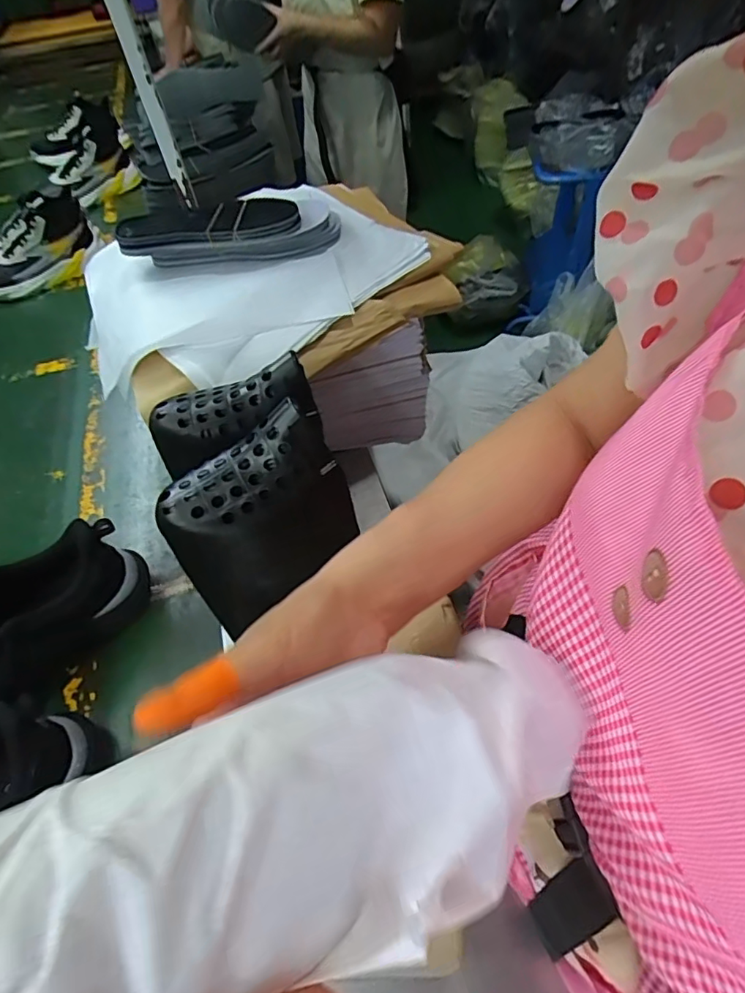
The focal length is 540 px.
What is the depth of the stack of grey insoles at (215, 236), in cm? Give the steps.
Opposite edges: (115, 239), (340, 222)
Actual size: about 28.3 cm
Size in the image = sqrt((340 - 115)^2 + (239 - 222)^2) = 226 px
Distance = focal length * actual size / size in the image = 540 * 28.3 / 226 = 67.6 cm
